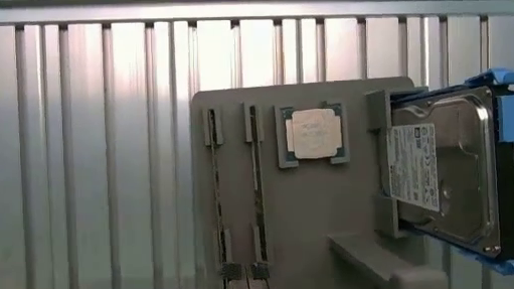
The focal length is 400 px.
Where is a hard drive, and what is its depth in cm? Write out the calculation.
Pixel: (457, 171)
Endpoints: (458, 88), (459, 247)
Apparent size = √((459 − 458)² + (247 − 88)²) = 159 px
True size ≈ 10.4 cm
Distance = focal length × true size ÷ apparent size = 400 × 10.4 ÷ 159 = 26.2 cm
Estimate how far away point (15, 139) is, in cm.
36.4
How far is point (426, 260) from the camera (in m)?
0.381
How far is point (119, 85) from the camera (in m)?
0.367
